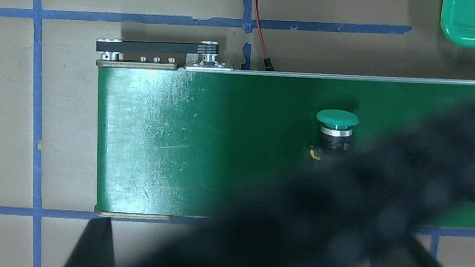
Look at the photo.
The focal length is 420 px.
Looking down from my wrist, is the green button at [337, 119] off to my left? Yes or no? no
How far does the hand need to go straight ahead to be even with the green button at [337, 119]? 24.1 centimeters
